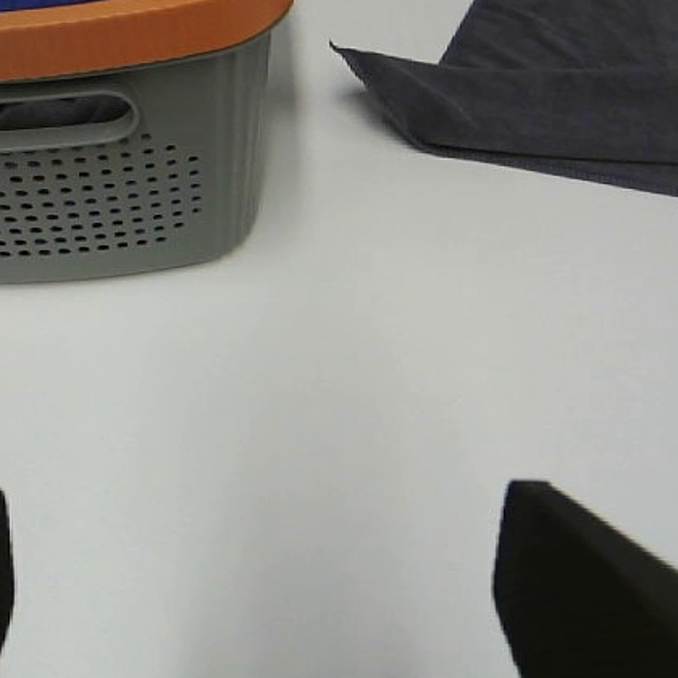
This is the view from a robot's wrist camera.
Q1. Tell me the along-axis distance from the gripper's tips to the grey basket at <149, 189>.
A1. 0.286m.

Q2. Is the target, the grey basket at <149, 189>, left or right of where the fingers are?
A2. left

